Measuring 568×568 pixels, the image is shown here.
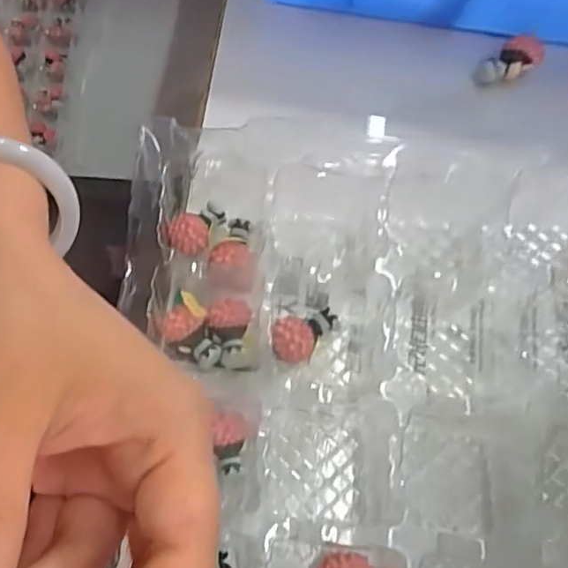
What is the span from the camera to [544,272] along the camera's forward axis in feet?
1.02

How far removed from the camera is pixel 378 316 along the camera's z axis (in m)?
0.30

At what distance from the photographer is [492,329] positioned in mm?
299

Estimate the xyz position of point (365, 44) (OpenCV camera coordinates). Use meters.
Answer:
(0.039, -0.133, 0.364)

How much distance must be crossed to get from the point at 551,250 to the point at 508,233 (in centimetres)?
1.9

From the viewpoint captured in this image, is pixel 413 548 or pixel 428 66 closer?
pixel 413 548

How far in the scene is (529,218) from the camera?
1.058 ft

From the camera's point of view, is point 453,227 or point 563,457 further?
point 453,227

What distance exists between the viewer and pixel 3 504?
0.11 metres

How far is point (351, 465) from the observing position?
0.27 metres

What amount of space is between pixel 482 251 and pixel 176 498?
0.22 m

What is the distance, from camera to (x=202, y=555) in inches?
4.93

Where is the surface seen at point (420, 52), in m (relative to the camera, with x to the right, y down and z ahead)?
(0.067, -0.125, 0.361)

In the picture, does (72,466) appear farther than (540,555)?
No

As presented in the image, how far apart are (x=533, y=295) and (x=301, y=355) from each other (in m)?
0.11

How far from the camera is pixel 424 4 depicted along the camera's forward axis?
1.156 ft

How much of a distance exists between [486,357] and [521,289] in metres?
0.04

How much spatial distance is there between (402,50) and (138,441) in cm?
29.5

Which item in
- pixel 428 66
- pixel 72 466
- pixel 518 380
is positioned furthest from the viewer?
pixel 428 66

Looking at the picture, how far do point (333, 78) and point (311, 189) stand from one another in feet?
0.27

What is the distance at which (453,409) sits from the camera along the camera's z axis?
0.916 ft

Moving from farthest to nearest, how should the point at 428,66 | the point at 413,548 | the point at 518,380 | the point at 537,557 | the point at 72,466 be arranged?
the point at 428,66, the point at 518,380, the point at 537,557, the point at 413,548, the point at 72,466

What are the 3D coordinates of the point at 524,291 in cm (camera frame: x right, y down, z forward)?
(10.1, 0.4, 30.7)
